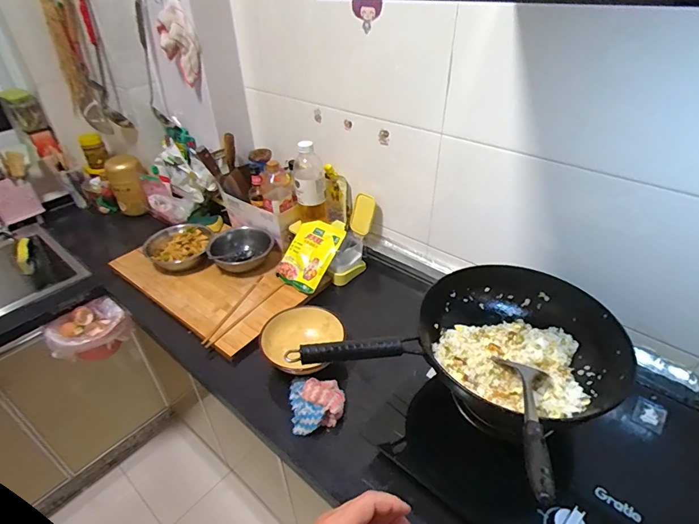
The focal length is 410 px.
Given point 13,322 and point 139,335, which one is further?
point 139,335

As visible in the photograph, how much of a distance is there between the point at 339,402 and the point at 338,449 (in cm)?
11.1

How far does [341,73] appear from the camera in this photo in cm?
142.2

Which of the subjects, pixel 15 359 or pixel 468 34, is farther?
pixel 15 359

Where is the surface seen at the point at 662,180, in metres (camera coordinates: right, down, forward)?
(0.552, -0.144, 0.720)

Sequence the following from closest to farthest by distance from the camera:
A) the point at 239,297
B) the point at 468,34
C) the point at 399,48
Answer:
the point at 468,34, the point at 239,297, the point at 399,48

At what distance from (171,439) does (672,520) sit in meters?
1.455

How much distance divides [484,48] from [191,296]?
85.0 centimetres

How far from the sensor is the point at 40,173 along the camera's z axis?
1404 millimetres

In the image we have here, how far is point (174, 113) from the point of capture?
1.294 meters

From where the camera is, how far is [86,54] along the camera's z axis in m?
1.139

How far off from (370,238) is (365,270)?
3.91 inches

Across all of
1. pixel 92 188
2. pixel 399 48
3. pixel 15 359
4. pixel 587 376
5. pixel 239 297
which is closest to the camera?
pixel 587 376

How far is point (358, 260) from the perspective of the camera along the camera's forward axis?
1079mm

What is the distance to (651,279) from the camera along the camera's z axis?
0.793 meters

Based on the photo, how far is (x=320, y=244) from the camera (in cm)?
105.7

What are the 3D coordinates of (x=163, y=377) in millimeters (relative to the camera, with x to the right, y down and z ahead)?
(-621, 386, 1367)

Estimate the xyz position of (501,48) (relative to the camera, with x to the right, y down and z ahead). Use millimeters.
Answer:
(275, -387, 740)

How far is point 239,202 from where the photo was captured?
3.880 ft

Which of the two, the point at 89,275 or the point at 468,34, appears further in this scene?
the point at 89,275

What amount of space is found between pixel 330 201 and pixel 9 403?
3.539 ft

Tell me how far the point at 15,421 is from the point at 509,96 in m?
1.532

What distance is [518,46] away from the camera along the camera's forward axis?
27.93 inches
